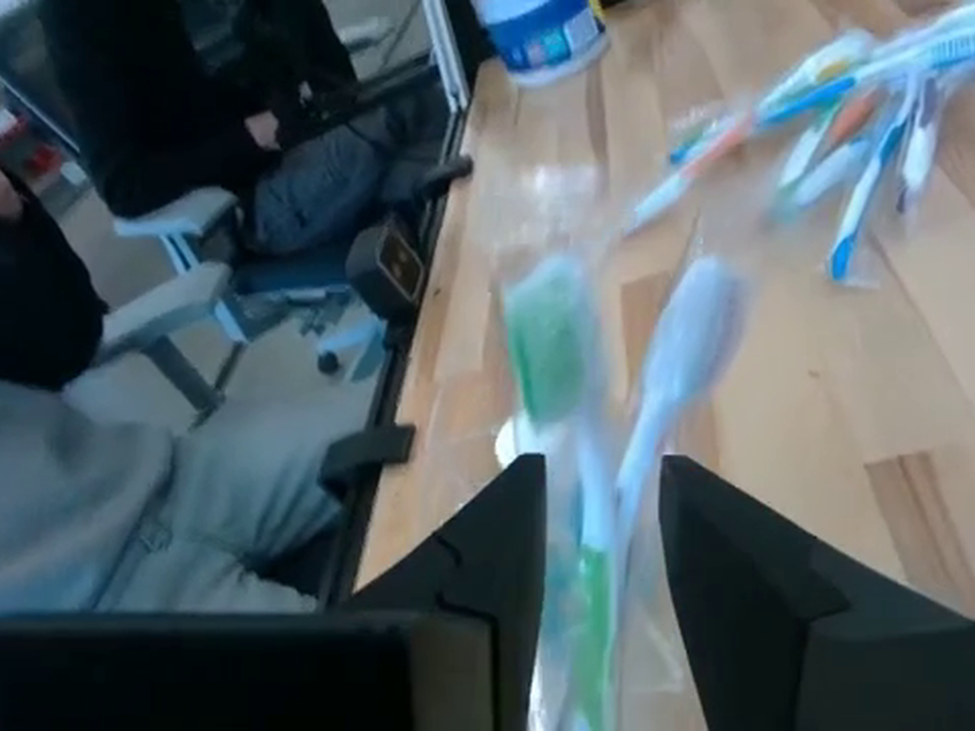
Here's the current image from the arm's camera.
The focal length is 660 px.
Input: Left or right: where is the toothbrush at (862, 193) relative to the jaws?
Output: For the toothbrush at (862, 193), it's right.
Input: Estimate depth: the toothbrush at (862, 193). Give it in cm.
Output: Approximately 33.5 centimeters.
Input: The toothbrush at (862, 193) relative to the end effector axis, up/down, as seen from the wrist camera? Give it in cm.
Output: Estimate: 2.2 centimeters up.
